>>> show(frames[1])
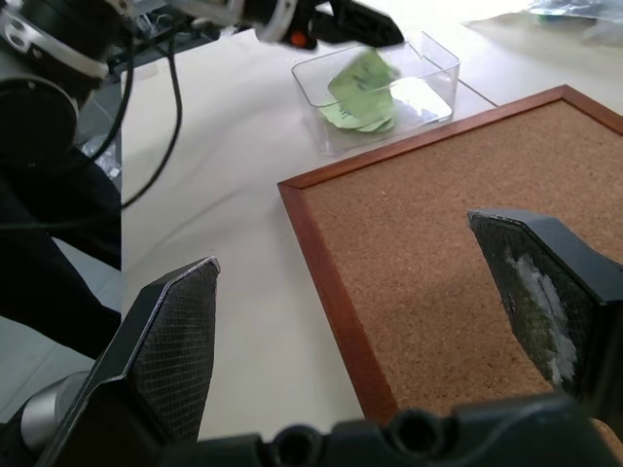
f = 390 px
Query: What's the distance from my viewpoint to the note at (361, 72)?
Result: 0.365 m
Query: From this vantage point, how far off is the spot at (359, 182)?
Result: 0.326 m
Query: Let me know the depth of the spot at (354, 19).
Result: 0.289 m
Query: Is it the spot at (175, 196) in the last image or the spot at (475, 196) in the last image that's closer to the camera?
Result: the spot at (475, 196) in the last image
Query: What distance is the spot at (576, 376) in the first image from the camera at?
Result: 0.064 m
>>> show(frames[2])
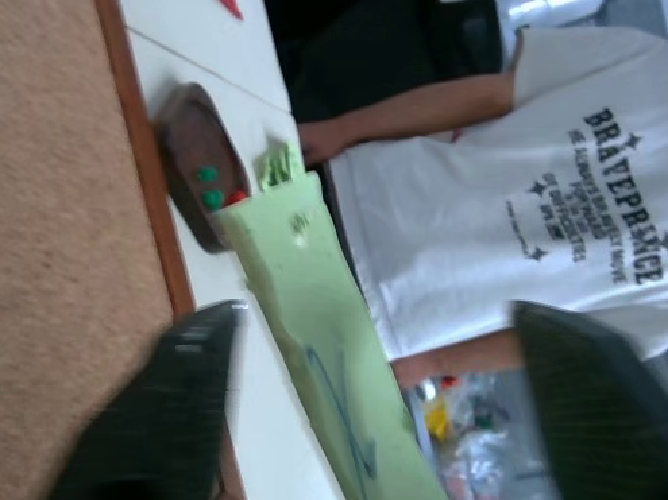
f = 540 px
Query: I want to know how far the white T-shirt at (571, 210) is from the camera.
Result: 0.770 m
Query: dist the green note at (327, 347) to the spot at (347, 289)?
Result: 0.028 m
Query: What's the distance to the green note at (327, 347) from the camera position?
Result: 0.118 m
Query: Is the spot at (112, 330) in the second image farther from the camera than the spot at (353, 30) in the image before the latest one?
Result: nope
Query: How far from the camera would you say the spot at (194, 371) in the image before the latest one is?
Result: 0.079 m
